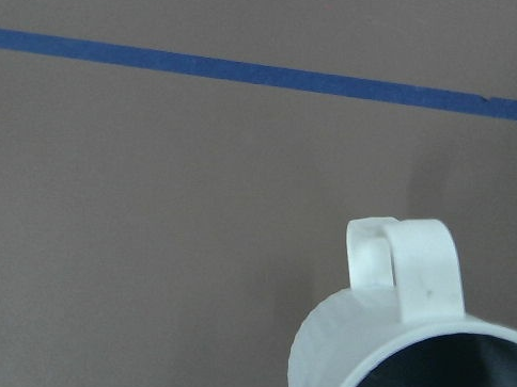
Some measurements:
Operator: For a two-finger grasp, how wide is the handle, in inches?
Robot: 1.2 in
